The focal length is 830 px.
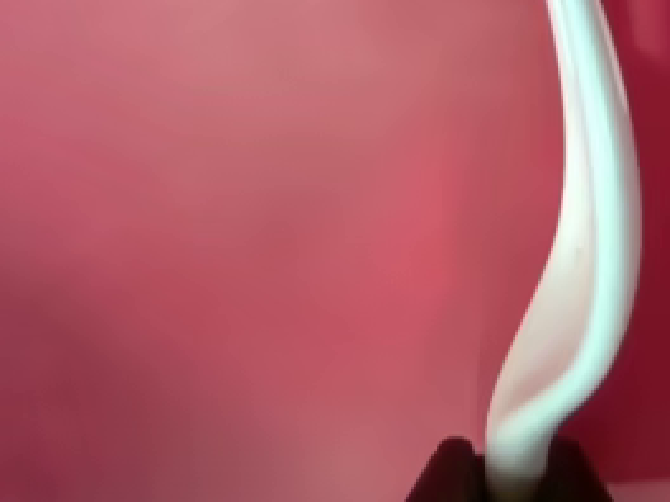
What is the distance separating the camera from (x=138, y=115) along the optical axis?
4.47 inches

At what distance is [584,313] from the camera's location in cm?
8.4

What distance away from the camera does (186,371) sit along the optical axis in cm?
12.8

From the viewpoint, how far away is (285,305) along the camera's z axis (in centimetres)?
11.4

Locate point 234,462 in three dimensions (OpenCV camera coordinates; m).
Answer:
(-0.014, 0.031, 0.130)

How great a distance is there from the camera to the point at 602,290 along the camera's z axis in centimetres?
8.2

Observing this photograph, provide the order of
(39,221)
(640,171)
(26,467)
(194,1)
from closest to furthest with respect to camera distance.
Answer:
(640,171) < (194,1) < (39,221) < (26,467)

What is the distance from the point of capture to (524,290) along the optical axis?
9.3 centimetres

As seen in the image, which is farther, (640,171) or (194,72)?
(194,72)

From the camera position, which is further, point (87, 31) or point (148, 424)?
point (148, 424)

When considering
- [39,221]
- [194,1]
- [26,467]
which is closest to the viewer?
[194,1]

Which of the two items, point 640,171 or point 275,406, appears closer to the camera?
point 640,171

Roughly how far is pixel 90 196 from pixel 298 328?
3.5 centimetres

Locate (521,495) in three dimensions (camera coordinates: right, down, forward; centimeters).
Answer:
(1.9, 2.4, 8.2)

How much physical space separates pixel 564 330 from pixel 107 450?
3.33 inches

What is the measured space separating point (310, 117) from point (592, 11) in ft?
0.123

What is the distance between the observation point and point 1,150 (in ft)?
0.421

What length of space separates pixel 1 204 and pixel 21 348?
0.97 inches

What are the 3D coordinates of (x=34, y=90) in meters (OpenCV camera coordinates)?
(-0.040, -0.022, 0.121)

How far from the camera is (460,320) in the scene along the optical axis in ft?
0.330

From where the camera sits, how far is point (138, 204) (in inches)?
4.71

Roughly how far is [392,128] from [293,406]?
4.5 centimetres
